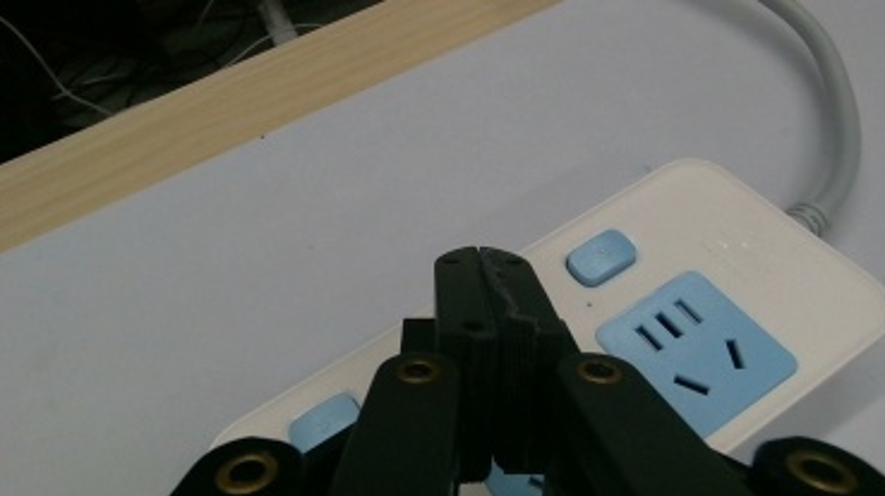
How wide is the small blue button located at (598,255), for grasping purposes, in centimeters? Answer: 1.2
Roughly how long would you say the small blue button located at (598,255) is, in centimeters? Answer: 1.8
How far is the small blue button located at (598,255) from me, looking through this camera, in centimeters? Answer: 14.1
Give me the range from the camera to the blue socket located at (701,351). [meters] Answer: 0.125
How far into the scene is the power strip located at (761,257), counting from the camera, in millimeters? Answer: 135
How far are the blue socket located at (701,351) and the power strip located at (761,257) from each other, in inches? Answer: 1.3
